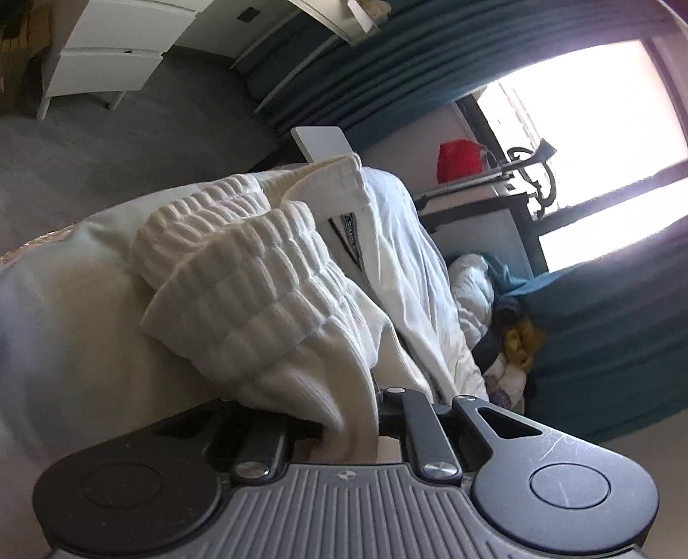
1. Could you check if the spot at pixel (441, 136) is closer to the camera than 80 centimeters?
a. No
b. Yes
a
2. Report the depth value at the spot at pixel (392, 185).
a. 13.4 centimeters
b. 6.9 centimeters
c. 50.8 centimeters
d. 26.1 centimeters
c
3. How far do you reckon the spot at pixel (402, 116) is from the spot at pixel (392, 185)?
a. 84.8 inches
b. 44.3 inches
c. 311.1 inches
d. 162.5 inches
b
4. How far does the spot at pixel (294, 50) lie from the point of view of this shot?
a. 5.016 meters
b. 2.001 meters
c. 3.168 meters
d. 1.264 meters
d
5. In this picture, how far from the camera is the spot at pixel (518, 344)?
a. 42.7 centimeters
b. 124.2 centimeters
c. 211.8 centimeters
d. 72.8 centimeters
b
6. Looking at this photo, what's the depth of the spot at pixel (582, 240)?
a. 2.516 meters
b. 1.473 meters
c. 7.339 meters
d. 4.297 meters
b
